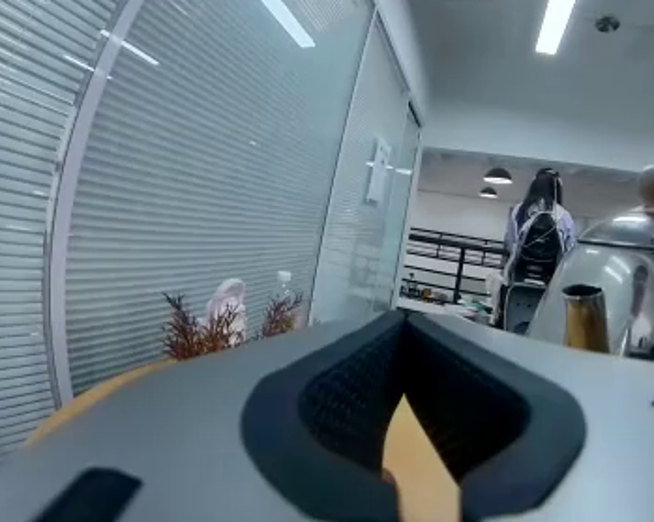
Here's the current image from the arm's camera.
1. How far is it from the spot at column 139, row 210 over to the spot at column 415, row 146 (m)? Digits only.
2.90
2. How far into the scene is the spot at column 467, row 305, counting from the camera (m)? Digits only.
2.95
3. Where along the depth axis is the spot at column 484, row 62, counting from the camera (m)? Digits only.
2.62
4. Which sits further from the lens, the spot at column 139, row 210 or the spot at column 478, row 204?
spot at column 478, row 204
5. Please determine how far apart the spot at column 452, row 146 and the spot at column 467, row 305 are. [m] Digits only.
1.90
